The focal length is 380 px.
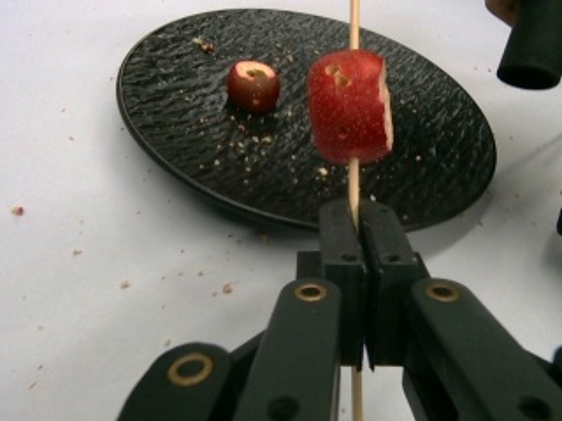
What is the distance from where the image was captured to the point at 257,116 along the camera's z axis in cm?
21.2

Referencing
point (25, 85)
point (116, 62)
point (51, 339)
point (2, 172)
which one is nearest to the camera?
point (51, 339)

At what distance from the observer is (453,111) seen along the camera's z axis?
23.2cm

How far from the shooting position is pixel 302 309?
0.067 meters

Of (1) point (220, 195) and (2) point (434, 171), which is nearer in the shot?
(1) point (220, 195)

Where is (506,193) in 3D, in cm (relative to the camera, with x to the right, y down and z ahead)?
(13.3, -1.0, 21.4)

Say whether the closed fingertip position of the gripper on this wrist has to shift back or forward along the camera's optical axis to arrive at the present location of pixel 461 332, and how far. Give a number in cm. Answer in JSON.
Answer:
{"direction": "back", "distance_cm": 5.4}

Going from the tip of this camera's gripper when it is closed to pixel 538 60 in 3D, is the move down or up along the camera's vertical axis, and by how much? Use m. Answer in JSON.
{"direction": "up", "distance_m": 0.064}

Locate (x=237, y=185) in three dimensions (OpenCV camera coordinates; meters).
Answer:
(-0.018, -0.011, 0.162)

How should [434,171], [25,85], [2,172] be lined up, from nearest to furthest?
[2,172]
[434,171]
[25,85]

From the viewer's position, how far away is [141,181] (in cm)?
18.1

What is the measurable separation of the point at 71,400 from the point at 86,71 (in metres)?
0.187

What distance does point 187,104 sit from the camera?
0.666ft

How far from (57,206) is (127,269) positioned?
44 millimetres

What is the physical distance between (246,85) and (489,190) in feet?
0.494

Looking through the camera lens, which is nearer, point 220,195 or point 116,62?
point 220,195

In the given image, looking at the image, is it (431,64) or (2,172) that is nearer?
(2,172)

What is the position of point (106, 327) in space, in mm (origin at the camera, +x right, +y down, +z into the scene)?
(-59, 40, 135)

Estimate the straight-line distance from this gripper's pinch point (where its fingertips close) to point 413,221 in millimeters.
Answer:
57

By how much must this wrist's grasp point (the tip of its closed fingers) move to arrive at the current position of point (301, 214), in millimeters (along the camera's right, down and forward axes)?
(-11, -6, 40)

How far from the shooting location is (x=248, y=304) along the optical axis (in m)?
0.146

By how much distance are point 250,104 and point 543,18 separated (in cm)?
13.7

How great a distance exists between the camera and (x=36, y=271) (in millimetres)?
145

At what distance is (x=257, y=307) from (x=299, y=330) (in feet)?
0.285

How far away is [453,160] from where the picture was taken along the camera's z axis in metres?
0.200

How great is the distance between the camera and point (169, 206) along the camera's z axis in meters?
0.174

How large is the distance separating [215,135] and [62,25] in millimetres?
158
